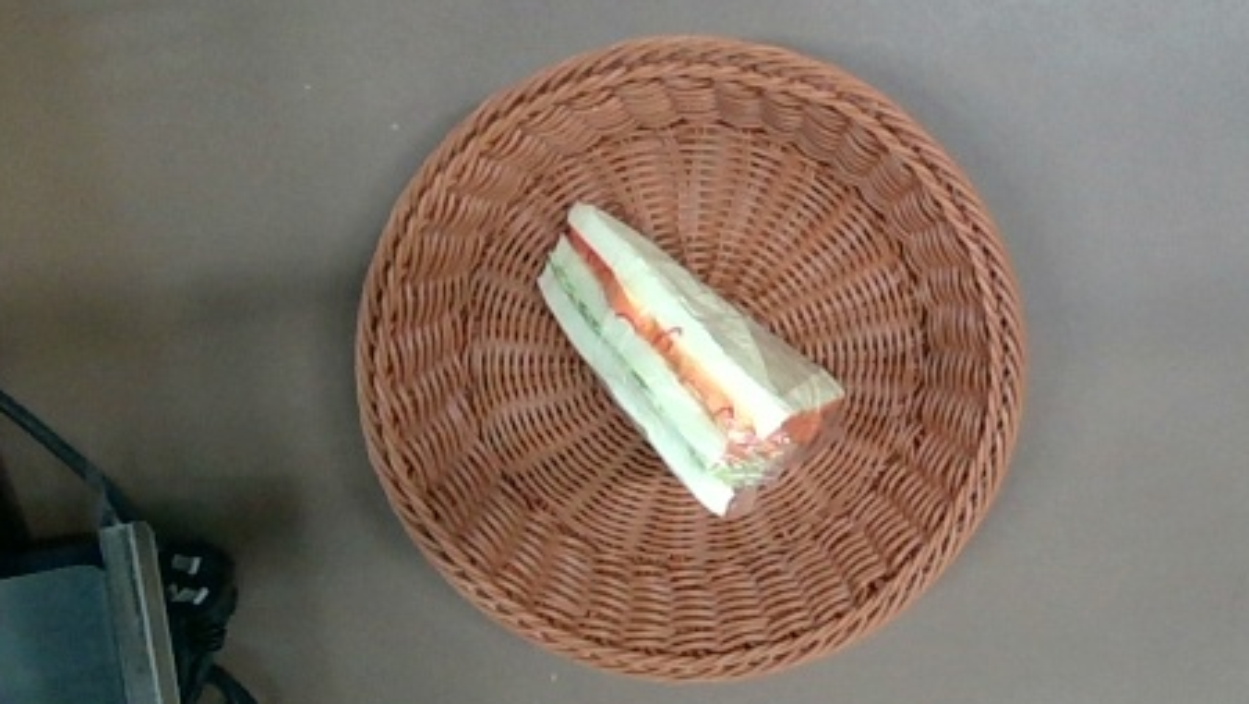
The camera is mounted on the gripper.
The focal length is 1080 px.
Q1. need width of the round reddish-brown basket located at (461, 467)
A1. 29.0 centimetres

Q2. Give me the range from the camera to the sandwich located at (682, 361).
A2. 42.0 centimetres

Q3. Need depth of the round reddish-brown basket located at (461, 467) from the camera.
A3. 50.1 centimetres

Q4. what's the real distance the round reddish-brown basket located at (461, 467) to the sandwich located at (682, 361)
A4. 14.7 centimetres

